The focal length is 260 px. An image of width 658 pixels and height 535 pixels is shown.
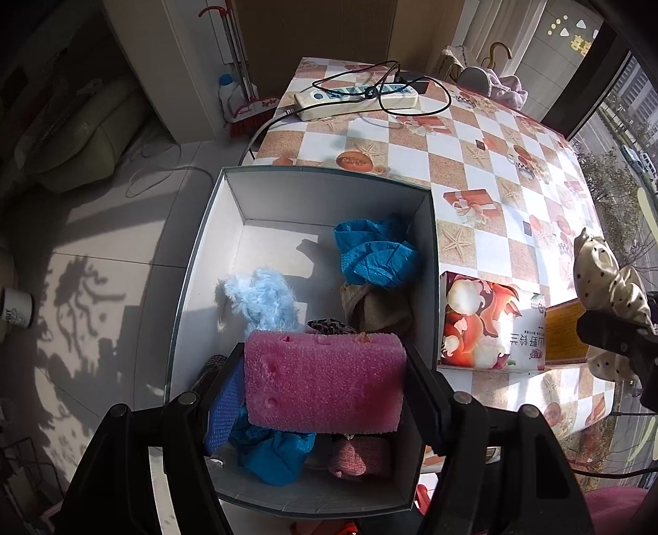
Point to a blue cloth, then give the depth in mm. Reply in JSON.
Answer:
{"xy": [372, 256], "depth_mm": 214}

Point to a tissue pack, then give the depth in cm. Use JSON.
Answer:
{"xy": [489, 327], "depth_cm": 21.1}

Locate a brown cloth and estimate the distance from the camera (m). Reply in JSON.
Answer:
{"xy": [372, 308], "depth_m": 0.230}

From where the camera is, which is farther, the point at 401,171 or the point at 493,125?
the point at 493,125

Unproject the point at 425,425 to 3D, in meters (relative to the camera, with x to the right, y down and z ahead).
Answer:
(0.033, 0.053, 0.070)

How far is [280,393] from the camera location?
9.6 centimetres

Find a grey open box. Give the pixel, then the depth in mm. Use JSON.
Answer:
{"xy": [206, 256], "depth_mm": 213}

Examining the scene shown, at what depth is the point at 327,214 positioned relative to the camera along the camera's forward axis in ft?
0.944

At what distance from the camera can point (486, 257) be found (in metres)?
0.307

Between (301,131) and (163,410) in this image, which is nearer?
(163,410)

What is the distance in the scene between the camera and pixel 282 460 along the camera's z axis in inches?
6.84

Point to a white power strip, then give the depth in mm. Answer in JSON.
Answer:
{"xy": [356, 99], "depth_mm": 360}

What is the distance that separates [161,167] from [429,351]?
138.4cm

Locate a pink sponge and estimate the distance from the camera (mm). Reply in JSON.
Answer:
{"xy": [324, 383], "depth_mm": 97}

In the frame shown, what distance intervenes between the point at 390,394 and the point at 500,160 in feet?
1.578

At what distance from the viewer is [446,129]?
1.267 ft

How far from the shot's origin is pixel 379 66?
45.0cm

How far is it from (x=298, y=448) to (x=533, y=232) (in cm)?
45.6

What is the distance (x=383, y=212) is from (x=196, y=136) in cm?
121.7

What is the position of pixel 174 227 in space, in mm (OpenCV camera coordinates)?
(-642, -173, 920)

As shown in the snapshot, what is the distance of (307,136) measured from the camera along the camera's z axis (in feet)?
1.187

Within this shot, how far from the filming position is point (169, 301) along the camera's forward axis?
0.826 metres

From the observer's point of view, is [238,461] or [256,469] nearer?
[256,469]
